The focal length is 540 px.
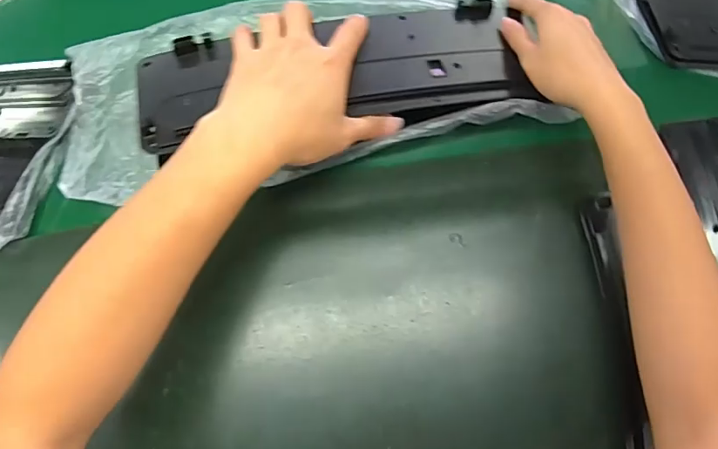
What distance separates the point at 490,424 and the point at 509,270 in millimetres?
120

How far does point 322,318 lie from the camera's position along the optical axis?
410 mm

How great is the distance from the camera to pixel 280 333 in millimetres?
406

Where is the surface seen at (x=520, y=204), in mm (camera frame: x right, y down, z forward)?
(135, -18, 432)

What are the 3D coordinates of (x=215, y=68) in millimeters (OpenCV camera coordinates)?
(-116, -134, 431)

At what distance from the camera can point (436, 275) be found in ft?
1.37

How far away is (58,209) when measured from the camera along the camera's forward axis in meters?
0.47

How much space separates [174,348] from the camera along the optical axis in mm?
408

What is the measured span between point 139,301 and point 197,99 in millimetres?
196

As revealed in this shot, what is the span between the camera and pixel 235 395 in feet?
1.29

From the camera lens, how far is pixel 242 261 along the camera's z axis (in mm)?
428

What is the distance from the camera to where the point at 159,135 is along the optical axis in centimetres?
39.5

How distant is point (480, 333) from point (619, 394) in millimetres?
136

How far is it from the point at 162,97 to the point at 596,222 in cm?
36.5

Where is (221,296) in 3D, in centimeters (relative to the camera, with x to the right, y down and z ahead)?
(-11.0, 5.8, 41.8)

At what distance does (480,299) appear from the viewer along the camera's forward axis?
41.1 cm

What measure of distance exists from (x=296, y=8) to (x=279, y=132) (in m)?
0.13
